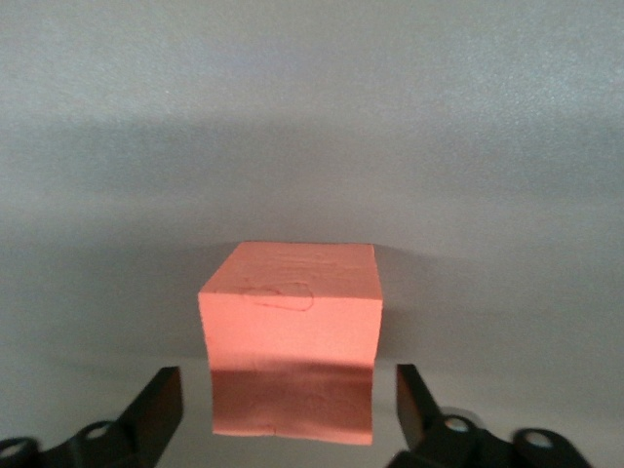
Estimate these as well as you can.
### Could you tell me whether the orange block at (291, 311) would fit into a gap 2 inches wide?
No

